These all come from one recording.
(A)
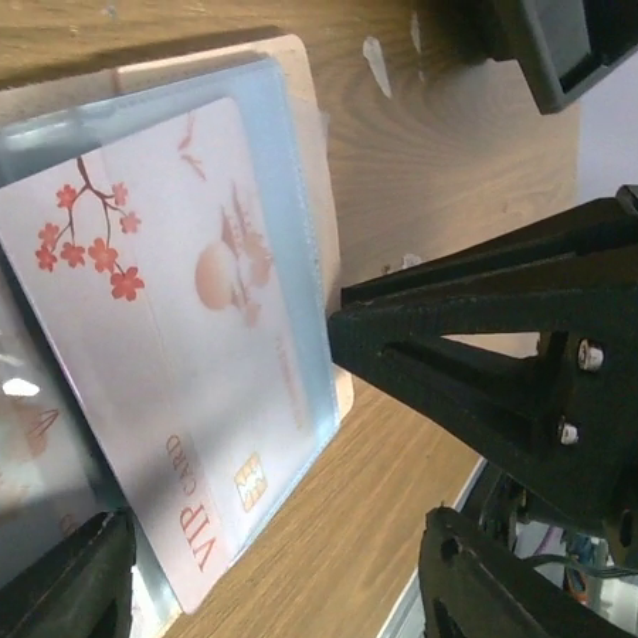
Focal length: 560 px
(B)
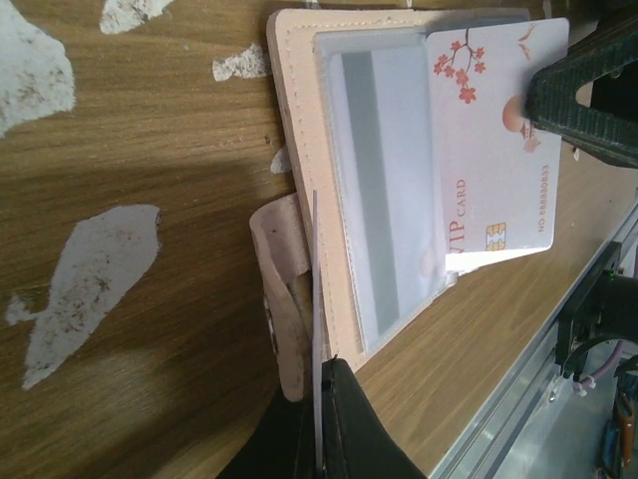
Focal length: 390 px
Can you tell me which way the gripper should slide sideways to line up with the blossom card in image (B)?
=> Right.
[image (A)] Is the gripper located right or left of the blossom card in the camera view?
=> Right.
